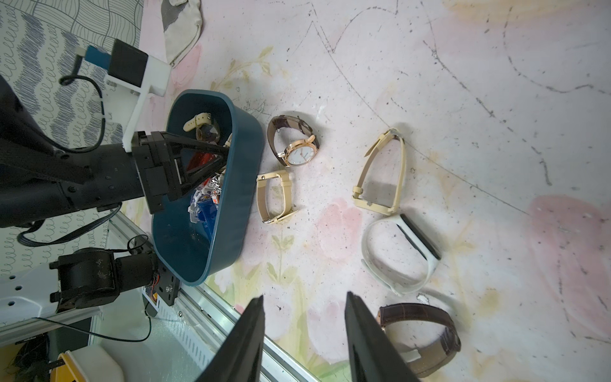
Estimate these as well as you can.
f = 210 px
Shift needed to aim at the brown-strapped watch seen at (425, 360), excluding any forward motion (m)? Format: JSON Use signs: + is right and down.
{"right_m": 0.105, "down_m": 0.120}
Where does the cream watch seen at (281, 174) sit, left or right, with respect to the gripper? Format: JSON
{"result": "left"}
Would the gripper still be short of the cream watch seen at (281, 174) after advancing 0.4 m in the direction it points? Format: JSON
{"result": false}
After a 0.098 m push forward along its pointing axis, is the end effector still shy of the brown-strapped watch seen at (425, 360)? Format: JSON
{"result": false}
